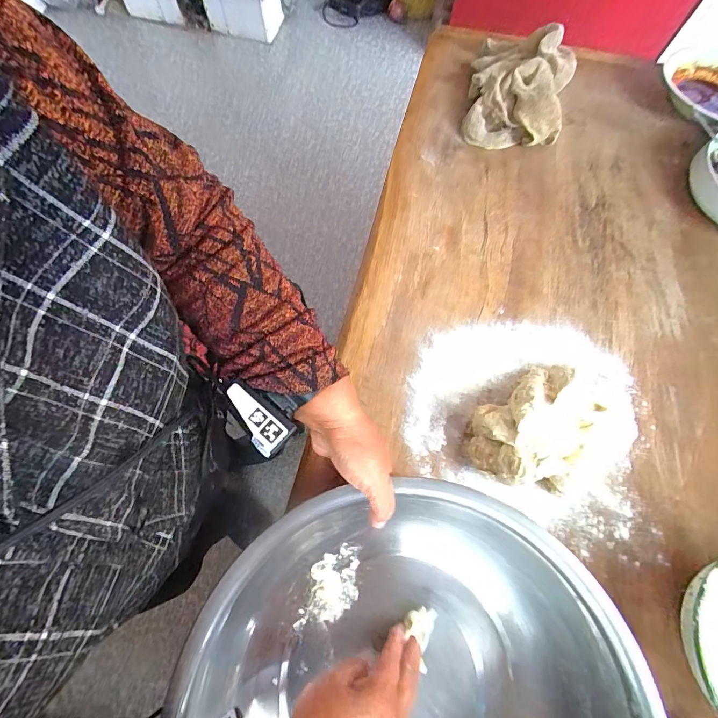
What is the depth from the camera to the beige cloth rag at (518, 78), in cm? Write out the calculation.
Edges: (548, 23), (548, 145)
Physical size across the view ≈ 21.3 cm
Size in pixels = 145 - 23 = 122 px
Focal length ≈ 380 px
Distance = focal length × physical size / size in pixels = 380 × 21.3 / 122 = 66.3 cm
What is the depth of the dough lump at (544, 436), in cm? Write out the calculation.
Edges: (568, 366), (499, 481)
Physical size across the view ≈ 16.1 cm
Size in pixels = √((568 - 499)² + (481 - 366)²) = 134 px
Distance = focal length × physical size / size in pixels = 380 × 16.1 / 134 = 45.7 cm
